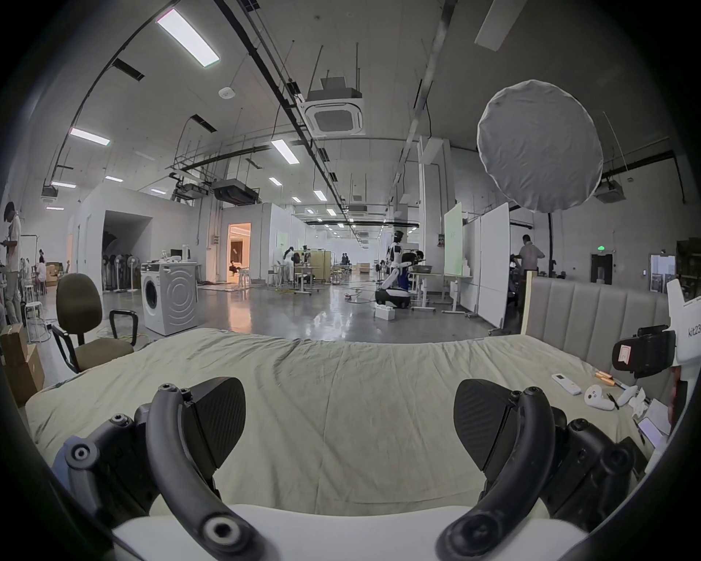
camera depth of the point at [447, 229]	4.22 metres
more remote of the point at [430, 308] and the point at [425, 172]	The point at [425, 172]
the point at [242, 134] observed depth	4.55 metres
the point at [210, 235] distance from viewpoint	6.13 metres
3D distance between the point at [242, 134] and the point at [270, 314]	5.31 metres
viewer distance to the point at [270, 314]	3.40 metres
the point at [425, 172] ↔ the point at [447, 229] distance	2.54 metres
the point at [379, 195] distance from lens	7.65 metres
